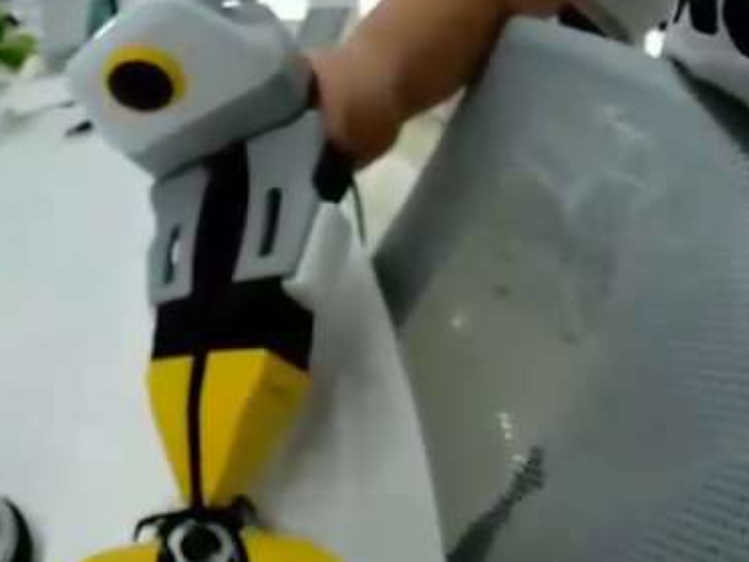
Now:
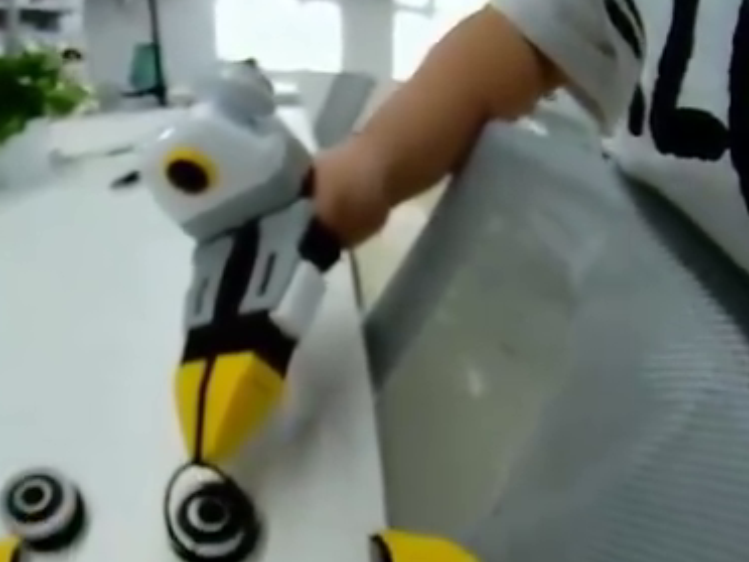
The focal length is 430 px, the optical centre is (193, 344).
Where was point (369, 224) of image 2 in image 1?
[382, 143]
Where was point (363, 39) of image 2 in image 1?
out of view
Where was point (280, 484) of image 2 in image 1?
[292, 491]
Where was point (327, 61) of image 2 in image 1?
[292, 9]
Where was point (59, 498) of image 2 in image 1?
out of view
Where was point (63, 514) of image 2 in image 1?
out of view
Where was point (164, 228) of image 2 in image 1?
[124, 175]
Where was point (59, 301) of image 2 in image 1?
[3, 268]
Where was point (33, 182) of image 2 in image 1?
out of view
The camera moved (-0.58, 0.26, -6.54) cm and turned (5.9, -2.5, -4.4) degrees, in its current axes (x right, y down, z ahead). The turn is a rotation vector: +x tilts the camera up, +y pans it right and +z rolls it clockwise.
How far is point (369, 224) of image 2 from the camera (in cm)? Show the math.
Match in image 1: (382, 143)
Lens distortion: too large to triangulate
Estimated depth ~ 24.7 cm
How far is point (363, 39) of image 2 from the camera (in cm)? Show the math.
Match in image 1: out of view, so can't triangulate
Estimated depth ~ 353.6 cm
